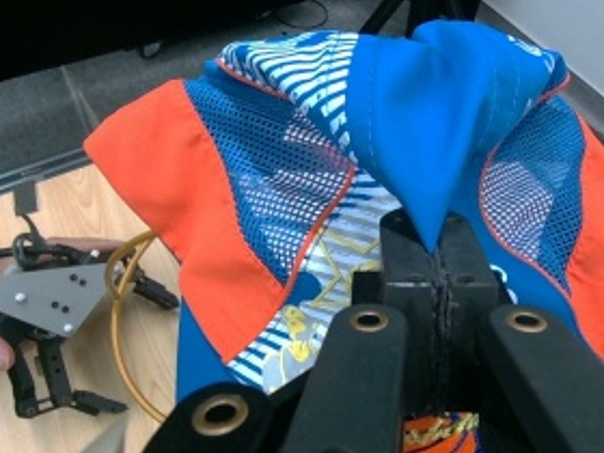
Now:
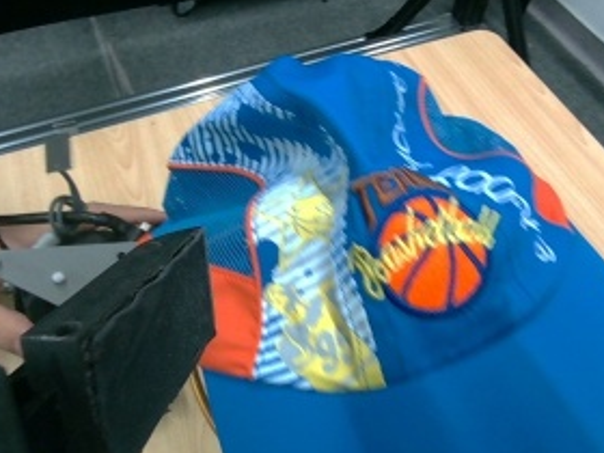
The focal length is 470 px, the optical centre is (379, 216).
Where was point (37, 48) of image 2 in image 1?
[10, 99]
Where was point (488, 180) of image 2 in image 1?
hidden
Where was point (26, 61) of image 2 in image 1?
[0, 112]
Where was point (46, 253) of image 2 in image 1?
[10, 279]
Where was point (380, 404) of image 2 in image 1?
hidden
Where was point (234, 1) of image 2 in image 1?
[197, 40]
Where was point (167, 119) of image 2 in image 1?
hidden
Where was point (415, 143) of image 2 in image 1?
hidden
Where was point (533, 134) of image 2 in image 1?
hidden
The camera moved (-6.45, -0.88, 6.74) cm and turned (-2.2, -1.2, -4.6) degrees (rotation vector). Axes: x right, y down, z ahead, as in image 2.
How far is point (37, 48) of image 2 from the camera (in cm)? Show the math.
Match in image 1: (10, 99)
Lens distortion: small
With the camera's turn undone = (10, 99) rotated by (2.2, 1.2, 4.6) degrees = (33, 53)
Parallax in y = 53 - 48 = 5 px, too small to triangulate
Depth ≈ 135.5 cm
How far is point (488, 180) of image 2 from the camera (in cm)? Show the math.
Match in image 1: hidden, so can't triangulate
Depth ≈ 15.8 cm
